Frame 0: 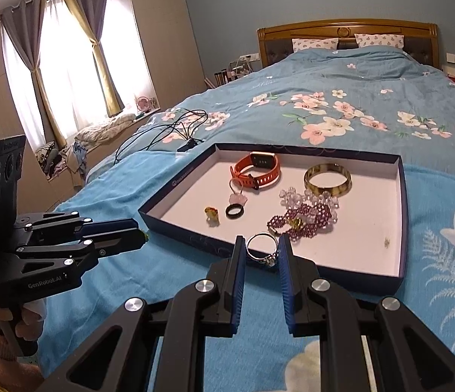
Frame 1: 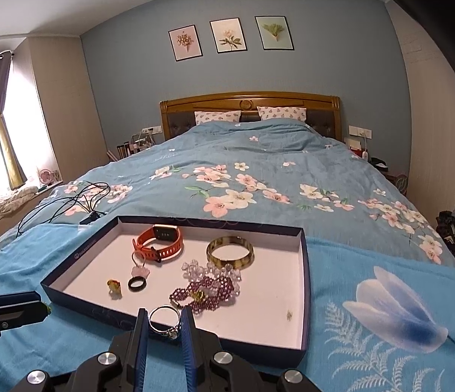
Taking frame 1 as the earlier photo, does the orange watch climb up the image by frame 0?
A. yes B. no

A.

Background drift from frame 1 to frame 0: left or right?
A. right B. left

A.

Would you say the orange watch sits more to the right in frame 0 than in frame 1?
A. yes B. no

A.

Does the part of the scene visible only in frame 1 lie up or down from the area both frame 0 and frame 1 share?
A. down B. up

B.

